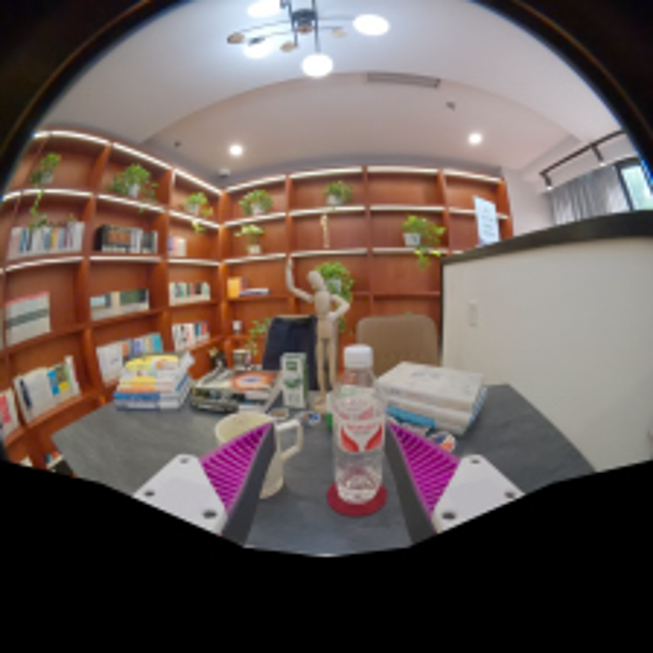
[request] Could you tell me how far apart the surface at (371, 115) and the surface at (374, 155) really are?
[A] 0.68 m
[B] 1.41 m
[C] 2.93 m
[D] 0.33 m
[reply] [A]
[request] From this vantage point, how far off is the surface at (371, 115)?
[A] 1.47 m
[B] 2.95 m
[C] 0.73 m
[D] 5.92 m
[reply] [A]
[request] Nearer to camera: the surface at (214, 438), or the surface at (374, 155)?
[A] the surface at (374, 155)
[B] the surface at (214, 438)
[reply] [B]
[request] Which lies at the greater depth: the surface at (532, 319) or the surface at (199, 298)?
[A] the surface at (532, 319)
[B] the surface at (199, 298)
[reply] [B]
